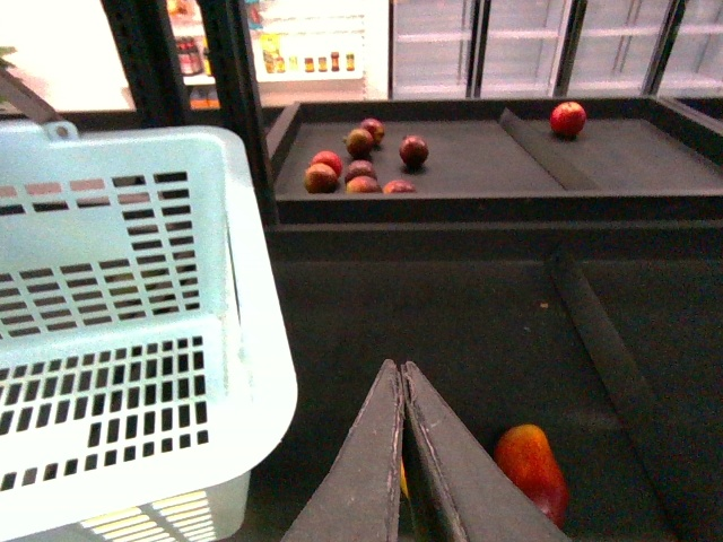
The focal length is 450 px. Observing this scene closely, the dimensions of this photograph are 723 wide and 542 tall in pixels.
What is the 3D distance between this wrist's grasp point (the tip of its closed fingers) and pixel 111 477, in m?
0.122

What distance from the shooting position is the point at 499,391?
23.51 inches

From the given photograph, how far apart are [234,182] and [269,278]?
10.1 centimetres

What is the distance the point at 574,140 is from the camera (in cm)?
128.4

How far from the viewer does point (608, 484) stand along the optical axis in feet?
1.591

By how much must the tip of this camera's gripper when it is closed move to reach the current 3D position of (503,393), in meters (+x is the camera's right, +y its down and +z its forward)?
(0.180, 0.133, 0.495)

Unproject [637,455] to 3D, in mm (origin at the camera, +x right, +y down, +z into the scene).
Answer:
(318, 206, 513)

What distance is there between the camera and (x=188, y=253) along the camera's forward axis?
0.417 meters

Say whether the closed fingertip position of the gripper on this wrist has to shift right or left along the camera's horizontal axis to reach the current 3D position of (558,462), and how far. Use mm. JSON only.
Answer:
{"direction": "right", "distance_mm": 216}

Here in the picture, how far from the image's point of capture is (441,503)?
6.7 centimetres

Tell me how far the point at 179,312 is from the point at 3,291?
145 millimetres

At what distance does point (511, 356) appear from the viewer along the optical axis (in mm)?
652

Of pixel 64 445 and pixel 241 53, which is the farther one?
pixel 241 53

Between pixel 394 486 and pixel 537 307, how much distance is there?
739 millimetres

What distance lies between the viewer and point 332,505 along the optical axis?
6.1 cm

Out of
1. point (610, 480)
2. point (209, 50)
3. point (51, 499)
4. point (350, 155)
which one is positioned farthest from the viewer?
point (350, 155)

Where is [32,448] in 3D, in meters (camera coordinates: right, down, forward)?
(-0.265, 0.139, 0.358)

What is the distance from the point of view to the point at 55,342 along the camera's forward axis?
421mm

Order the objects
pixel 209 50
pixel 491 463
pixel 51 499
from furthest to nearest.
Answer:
pixel 209 50 → pixel 51 499 → pixel 491 463

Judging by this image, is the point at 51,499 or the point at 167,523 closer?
the point at 51,499

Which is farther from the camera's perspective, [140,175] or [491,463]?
[140,175]

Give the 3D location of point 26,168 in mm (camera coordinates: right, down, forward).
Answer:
(-248, -80, 329)

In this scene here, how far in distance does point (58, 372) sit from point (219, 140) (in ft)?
0.857

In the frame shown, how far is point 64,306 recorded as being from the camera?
15.92 inches

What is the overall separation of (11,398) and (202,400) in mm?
167

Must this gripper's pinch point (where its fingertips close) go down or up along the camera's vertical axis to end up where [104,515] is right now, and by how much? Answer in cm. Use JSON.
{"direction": "down", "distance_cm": 6.7}

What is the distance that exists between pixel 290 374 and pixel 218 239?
239 millimetres
